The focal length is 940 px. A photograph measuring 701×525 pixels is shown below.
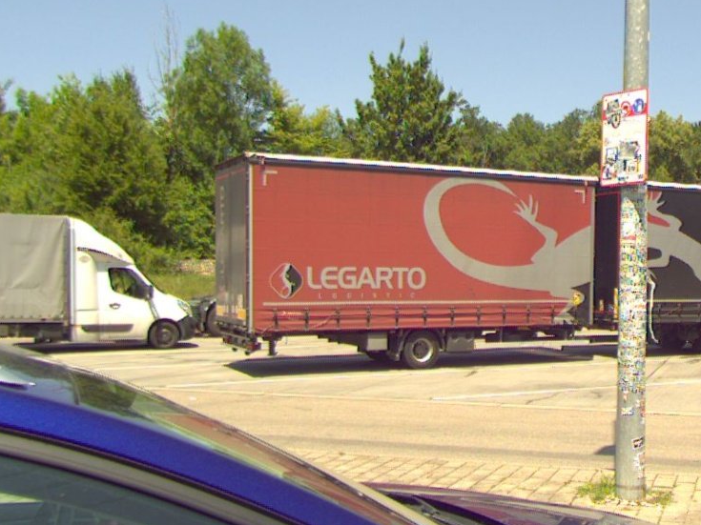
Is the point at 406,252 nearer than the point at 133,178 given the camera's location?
Yes

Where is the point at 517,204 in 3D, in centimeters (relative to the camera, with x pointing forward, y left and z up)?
(1993, -360, 121)

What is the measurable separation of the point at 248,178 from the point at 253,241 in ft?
3.61

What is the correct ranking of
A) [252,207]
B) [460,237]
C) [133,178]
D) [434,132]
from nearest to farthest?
[252,207] → [460,237] → [133,178] → [434,132]

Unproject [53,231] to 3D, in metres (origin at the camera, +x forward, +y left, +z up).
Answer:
(23.58, 6.78, 0.67)

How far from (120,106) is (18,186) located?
4861mm

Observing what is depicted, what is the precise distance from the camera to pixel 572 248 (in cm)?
2038

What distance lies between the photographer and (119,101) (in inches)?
1828

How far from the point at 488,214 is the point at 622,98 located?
13361mm

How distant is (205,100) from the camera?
42743mm

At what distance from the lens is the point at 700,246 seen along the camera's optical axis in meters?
21.8

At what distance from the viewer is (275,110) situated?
4345 cm

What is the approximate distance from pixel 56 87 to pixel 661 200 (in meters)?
33.3

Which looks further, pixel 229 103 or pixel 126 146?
pixel 229 103

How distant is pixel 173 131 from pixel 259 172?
27.1 metres

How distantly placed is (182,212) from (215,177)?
75.5 feet

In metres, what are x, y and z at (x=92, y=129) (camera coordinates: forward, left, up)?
(39.46, 9.85, 4.97)

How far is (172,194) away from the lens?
132ft

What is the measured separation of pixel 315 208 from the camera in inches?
719

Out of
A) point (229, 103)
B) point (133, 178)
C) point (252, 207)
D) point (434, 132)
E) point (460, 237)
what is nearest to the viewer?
point (252, 207)

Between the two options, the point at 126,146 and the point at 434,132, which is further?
the point at 434,132

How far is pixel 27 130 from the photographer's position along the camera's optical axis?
47.1m

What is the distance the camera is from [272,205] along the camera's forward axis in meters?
18.0
